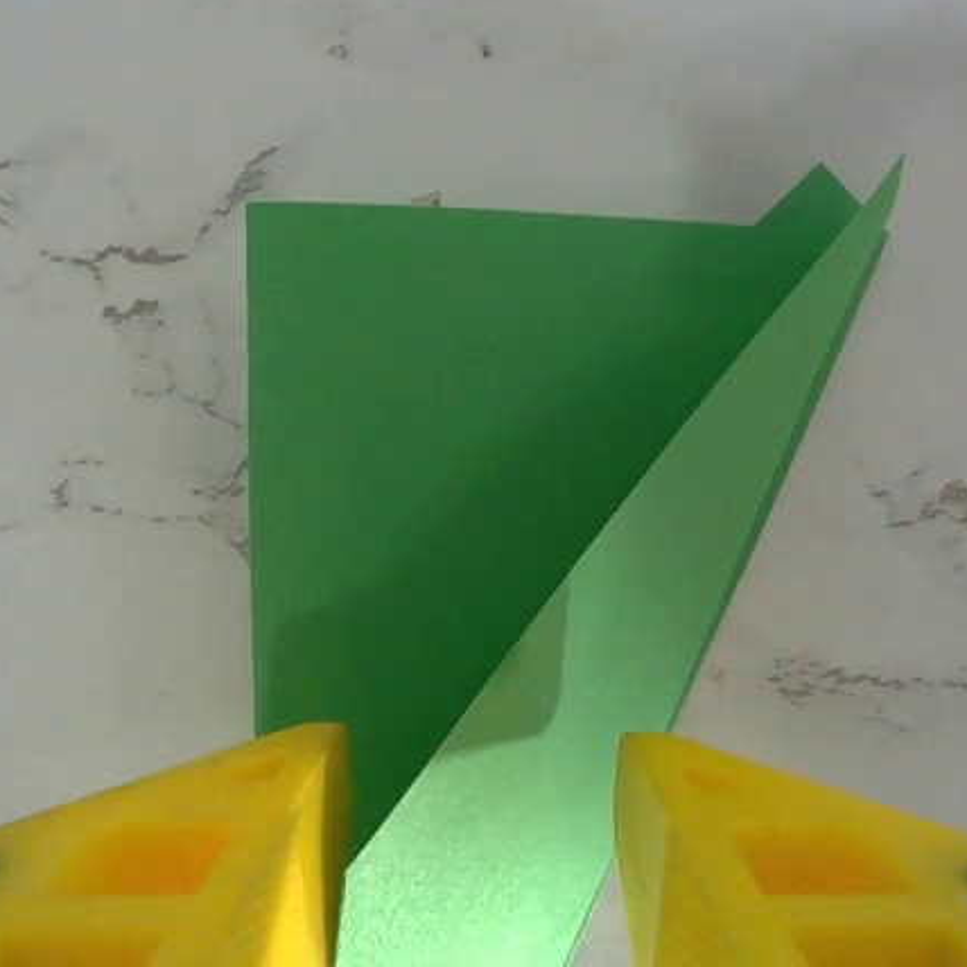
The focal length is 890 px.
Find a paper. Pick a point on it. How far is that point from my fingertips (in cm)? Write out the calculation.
Where the fingertips would meet: pixel (488, 775), depth ≈ 9.3 cm
Paper: pixel (480, 380), depth ≈ 11.1 cm
Ahead = object depth - fingertip depth = 11.1 - 9.3 = 1.8 cm
Right of the fingertips ≈ -0.1 cm
Down from the fingertips ≈ -4.2 cm
Straight-line distance = √(ahead² + right² + down²) = √(1.8² + (-0.1)² + (-4.2)²) = 4.6 cm
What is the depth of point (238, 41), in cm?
11.1
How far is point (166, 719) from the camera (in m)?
0.114
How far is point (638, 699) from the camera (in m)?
0.109
